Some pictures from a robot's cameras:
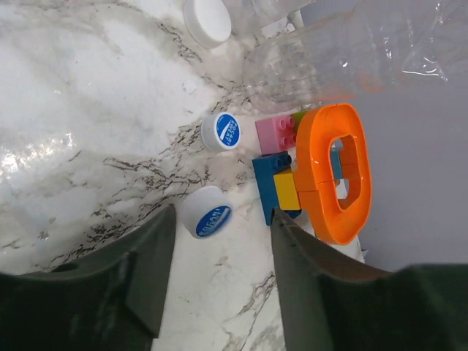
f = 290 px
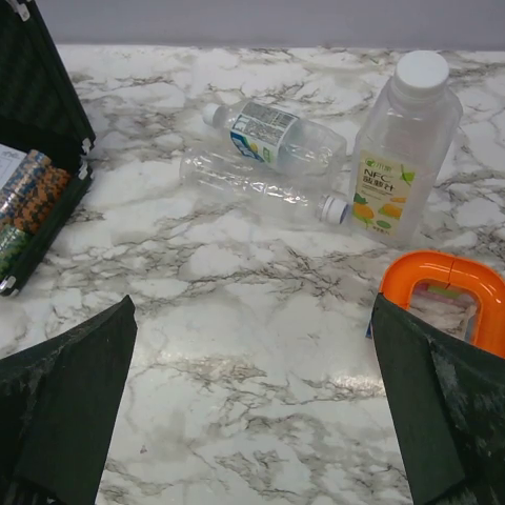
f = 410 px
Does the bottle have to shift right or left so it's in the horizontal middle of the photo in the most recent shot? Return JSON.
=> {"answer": "left"}
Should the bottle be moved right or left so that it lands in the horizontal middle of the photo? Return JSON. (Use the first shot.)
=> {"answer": "left"}
